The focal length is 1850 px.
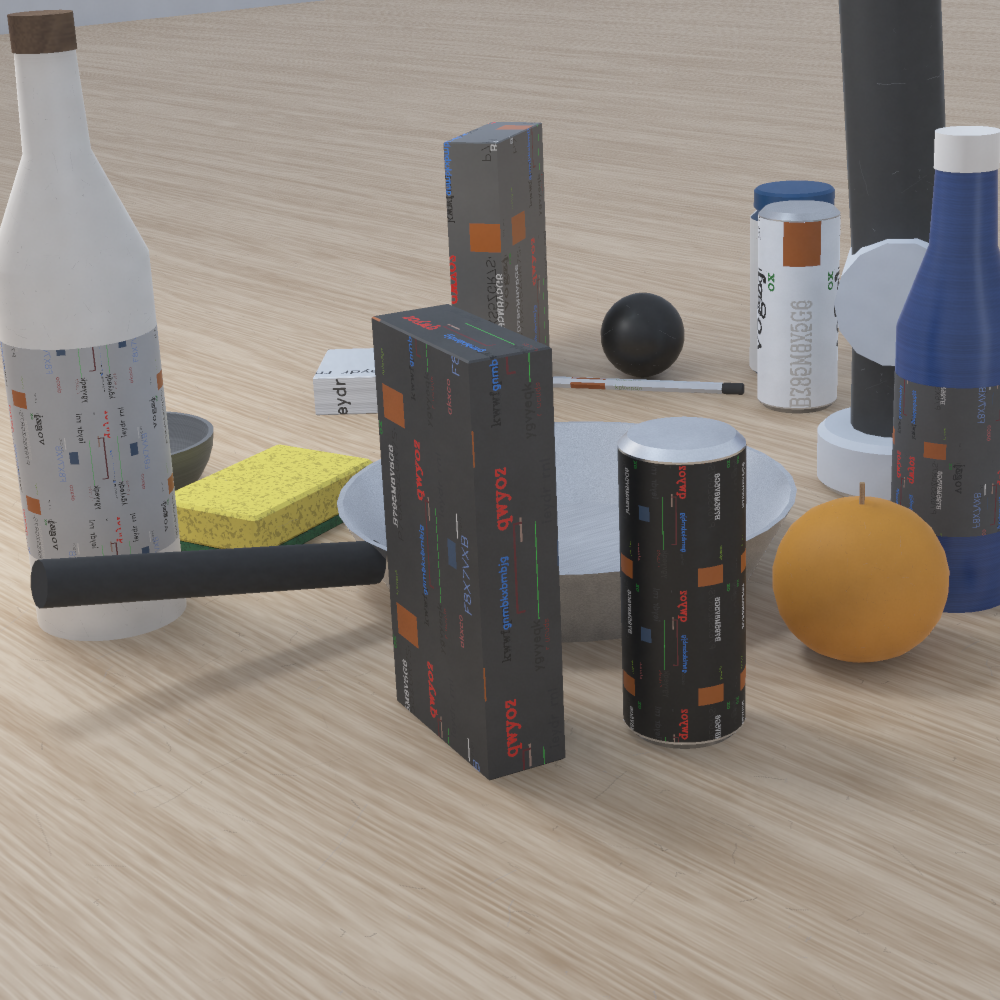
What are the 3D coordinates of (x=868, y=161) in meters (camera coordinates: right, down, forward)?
(0.203, -0.186, 1.020)

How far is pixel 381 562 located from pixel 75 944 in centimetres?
29.0

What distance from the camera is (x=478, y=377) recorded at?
0.713m

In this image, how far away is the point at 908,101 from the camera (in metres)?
1.002

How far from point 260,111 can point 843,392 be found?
1.688m

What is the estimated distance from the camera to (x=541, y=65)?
317.9cm

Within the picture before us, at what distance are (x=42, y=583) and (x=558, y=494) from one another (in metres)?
0.351

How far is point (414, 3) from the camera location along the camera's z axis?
14.826 ft

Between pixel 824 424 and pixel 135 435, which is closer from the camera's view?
pixel 135 435

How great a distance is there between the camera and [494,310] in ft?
4.218

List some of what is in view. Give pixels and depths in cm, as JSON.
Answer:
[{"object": "bottle", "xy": [955, 371], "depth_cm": 87.3}, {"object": "can", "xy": [798, 305], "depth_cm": 120.5}]

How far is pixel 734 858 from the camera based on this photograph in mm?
704

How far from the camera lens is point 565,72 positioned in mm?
3070

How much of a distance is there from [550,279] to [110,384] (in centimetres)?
79.9

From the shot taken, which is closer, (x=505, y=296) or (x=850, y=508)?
(x=850, y=508)

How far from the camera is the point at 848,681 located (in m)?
0.845

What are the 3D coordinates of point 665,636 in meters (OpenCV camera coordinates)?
(0.069, 0.057, 0.770)
